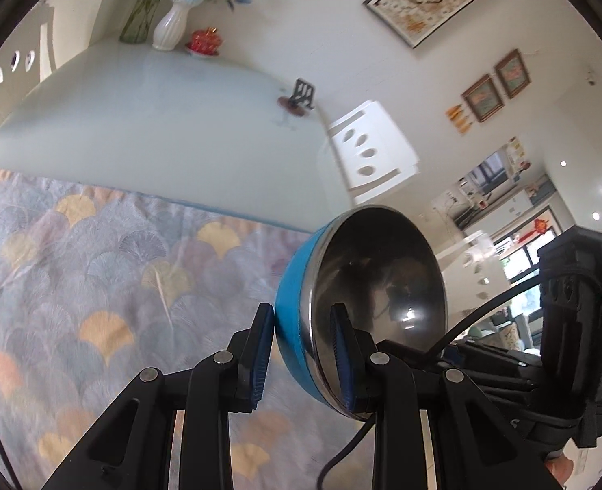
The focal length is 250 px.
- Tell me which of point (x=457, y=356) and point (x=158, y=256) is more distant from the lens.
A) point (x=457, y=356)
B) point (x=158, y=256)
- B) point (x=158, y=256)
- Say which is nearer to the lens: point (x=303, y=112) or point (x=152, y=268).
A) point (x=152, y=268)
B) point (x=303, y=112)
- A) point (x=152, y=268)
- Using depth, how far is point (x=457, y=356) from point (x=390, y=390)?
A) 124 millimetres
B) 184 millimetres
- A) 124 millimetres
